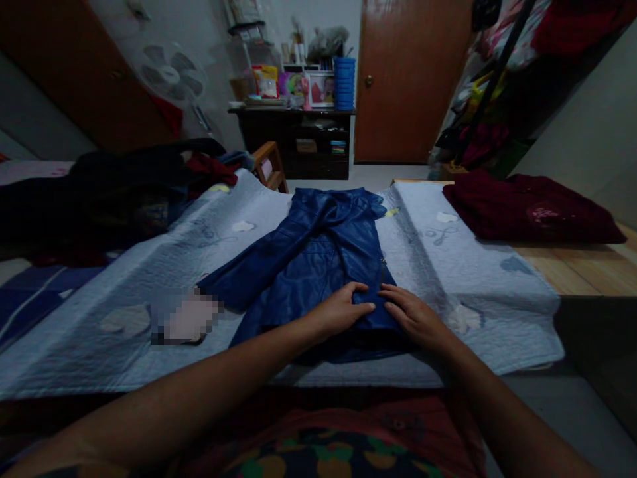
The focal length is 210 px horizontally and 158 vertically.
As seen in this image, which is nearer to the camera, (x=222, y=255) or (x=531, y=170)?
(x=222, y=255)

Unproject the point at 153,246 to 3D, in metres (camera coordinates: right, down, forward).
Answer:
(-0.294, 0.018, 0.419)

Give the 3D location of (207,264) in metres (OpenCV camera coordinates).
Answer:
(-0.254, 0.077, 0.524)

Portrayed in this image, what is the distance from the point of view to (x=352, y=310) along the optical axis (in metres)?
0.297

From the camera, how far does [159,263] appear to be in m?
0.420

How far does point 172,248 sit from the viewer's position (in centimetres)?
44.5

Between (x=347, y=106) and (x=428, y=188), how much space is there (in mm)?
1289

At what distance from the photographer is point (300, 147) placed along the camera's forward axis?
1.785 metres

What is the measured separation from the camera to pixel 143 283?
387 mm

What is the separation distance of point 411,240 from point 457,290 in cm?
19.1

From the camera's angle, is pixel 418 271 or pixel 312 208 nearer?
pixel 418 271

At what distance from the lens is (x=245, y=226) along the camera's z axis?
0.647 m

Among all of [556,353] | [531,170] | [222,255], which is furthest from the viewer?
[531,170]

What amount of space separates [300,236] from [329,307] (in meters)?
0.223

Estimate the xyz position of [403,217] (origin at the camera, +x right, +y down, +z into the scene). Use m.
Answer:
(0.255, -0.086, 0.586)

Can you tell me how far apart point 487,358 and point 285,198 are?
0.747 m

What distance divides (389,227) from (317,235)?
8.83 inches

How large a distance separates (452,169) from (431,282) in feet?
3.287

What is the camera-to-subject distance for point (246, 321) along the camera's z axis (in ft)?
1.254

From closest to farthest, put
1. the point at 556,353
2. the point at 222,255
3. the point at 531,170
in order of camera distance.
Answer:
1. the point at 556,353
2. the point at 222,255
3. the point at 531,170

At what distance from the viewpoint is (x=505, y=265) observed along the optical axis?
39.2cm

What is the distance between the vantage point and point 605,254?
1.314ft

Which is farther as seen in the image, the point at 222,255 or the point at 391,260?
the point at 222,255
